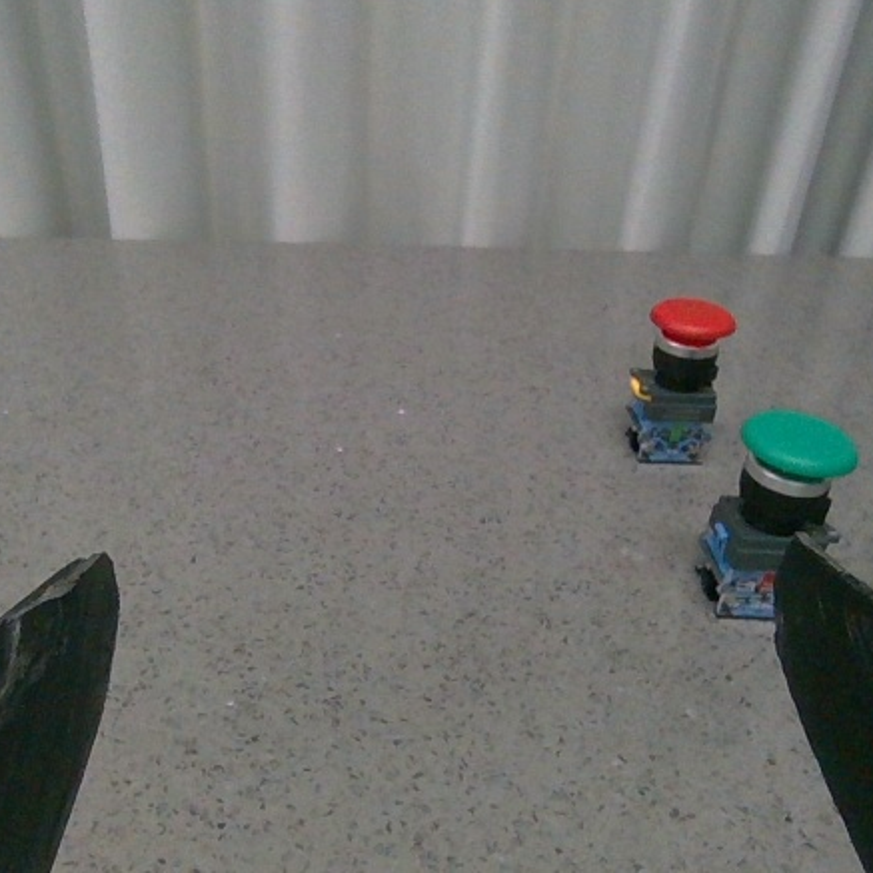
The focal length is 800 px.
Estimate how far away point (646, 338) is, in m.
0.527
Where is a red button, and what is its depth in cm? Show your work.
Position in the image: (690, 322)
Edge pixels: (654, 322), (734, 322)
Size in the image = 734 - 654 = 80 px
Actual size ≈ 3.5 cm
Depth = focal length * actual size / size in the image = 800 * 3.5 / 80 = 35.0 cm
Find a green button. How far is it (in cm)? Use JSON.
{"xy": [802, 444], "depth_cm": 27.8}
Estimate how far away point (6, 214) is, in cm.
67.8
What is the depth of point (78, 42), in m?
0.618
